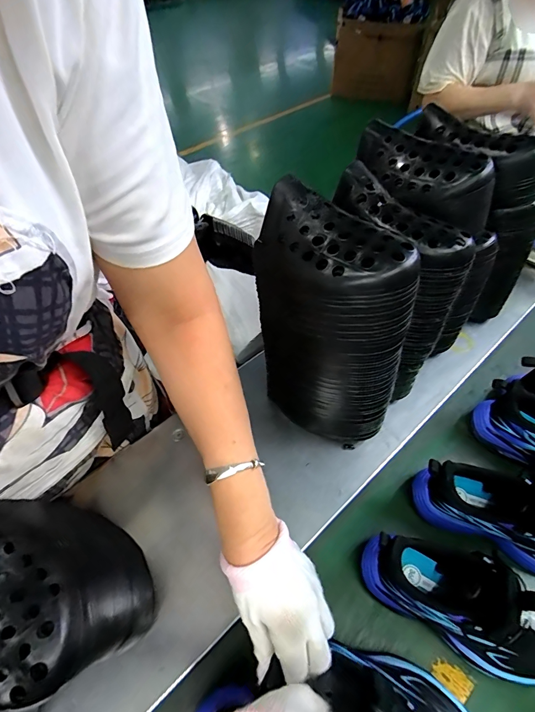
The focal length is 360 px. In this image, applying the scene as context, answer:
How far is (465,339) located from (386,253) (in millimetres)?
355

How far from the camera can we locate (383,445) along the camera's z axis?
47.7 centimetres

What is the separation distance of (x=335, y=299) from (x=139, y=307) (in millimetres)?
162

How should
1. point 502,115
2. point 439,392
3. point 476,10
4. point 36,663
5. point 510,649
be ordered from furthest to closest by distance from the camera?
1. point 502,115
2. point 476,10
3. point 439,392
4. point 510,649
5. point 36,663

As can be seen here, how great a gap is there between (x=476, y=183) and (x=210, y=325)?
33.0cm

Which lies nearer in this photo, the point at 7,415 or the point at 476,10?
the point at 7,415

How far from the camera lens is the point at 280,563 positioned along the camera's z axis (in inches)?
11.92

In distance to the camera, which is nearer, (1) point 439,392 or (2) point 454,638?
(2) point 454,638

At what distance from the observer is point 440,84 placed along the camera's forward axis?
848 millimetres

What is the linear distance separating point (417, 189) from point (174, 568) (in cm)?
62.2

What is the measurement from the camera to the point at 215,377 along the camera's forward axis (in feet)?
0.985

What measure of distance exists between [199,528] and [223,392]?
0.411m

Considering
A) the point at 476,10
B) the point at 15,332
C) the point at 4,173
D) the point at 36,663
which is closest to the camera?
the point at 4,173

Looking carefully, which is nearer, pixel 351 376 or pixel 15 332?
pixel 15 332

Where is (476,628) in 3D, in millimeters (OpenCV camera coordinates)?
(185, 241, 320)

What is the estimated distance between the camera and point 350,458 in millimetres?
461

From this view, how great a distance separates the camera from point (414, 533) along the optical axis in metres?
0.429

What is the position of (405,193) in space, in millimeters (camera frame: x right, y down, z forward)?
(161, -190, 422)

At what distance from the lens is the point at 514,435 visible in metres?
0.456

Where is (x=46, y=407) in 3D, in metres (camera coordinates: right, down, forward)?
(-0.169, 0.039, 0.277)

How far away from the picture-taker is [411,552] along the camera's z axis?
0.390 metres

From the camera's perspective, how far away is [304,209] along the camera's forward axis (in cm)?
32.1

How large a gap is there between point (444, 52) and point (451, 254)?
72.5 centimetres
